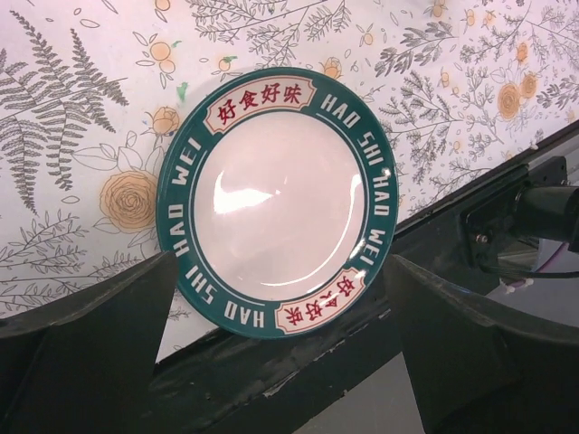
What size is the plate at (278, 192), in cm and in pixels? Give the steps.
True size ≈ 19.5 cm
Edge pixels: (277, 68), (277, 337)
Size in pixels = 337 - 68 = 269 px
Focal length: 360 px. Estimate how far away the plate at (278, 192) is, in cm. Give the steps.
Distance = focal length * true size / size in pixels = 360 * 19.5 / 269 = 26.1 cm
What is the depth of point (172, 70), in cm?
23.3
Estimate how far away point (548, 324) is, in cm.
7.7
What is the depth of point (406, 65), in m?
0.321
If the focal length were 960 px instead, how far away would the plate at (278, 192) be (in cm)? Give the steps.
Distance = focal length * true size / size in pixels = 960 * 19.5 / 269 = 69.6 cm
